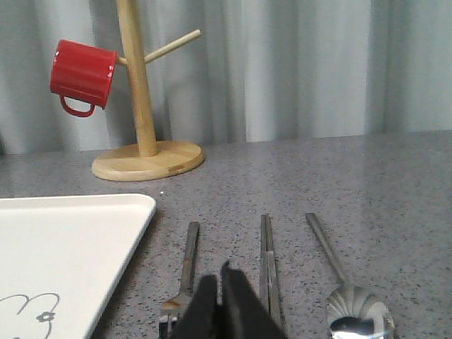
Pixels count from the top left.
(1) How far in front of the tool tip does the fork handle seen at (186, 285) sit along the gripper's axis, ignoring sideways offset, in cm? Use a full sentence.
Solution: For the fingertips to be even with the fork handle seen at (186, 285), the arm must advance 17.1 cm.
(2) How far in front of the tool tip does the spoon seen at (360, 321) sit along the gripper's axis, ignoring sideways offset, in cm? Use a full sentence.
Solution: For the fingertips to be even with the spoon seen at (360, 321), the arm must advance 11.0 cm.
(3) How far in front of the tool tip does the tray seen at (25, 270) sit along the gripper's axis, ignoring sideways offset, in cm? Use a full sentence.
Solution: For the fingertips to be even with the tray seen at (25, 270), the arm must advance 20.6 cm.
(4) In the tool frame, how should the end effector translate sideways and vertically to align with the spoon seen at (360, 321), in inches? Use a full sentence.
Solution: The sideways and vertical offset from the gripper's axis to the spoon seen at (360, 321) is 3.1 in to the right and 3.5 in down.
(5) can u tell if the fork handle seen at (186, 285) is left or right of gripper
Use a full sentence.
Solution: To line up with the fork handle seen at (186, 285), the gripper must shift left.
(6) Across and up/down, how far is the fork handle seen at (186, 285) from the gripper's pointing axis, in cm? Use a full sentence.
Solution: To center the fork handle seen at (186, 285) on the tool axis, the gripper moves 2.4 cm to the left and 10.6 cm down.
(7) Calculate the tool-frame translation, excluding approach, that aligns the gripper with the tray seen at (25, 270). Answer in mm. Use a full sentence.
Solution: To center the tray seen at (25, 270) on the tool axis, the gripper moves 153 mm to the left and 116 mm down.
